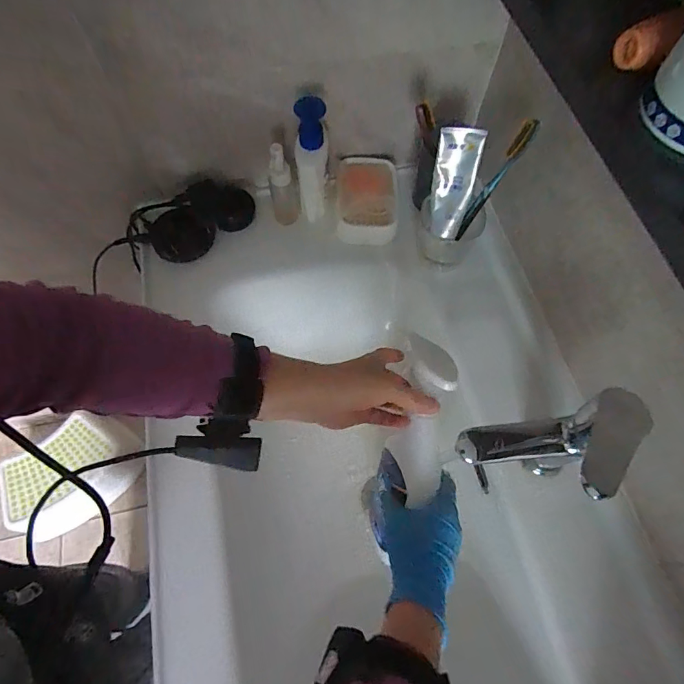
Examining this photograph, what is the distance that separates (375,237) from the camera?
60.2 centimetres

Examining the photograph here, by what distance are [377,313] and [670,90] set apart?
44.4cm

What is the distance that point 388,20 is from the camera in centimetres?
48.6

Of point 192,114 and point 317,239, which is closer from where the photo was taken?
point 192,114

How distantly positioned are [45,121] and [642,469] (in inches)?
30.64

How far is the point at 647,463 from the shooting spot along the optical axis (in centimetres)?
42.2

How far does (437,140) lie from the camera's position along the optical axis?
1.701ft

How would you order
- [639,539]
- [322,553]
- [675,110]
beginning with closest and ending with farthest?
[675,110] < [639,539] < [322,553]

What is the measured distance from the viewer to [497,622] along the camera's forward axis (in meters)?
0.48

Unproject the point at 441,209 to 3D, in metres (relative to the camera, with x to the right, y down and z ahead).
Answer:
(0.127, -0.170, 0.545)

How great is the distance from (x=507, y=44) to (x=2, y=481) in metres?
1.46

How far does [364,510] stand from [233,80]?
1.885 feet

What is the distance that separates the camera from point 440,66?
1.784 feet

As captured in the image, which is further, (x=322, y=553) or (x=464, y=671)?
(x=322, y=553)

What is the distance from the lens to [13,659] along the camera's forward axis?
24.7cm

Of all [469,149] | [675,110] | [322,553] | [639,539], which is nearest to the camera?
[675,110]

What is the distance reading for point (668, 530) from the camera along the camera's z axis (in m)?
0.41

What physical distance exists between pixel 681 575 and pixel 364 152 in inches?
24.53

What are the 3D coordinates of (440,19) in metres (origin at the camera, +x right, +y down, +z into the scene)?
(0.116, -0.379, 0.498)

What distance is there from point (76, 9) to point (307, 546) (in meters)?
0.66

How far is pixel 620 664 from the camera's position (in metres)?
0.41

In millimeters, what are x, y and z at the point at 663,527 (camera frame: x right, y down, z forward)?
(315, 182, 416)

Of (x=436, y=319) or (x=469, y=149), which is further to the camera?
(x=436, y=319)
